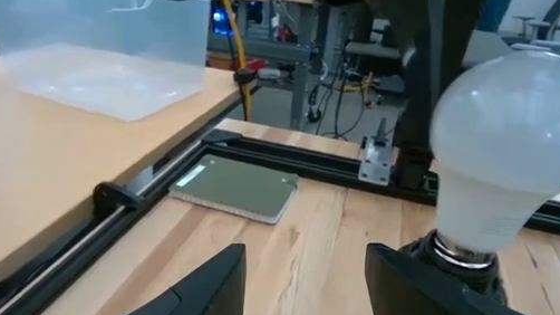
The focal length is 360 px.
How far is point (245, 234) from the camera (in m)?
0.50
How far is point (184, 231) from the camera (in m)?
0.49
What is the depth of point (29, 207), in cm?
48.5
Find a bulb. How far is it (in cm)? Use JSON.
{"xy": [515, 116], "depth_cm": 11.5}
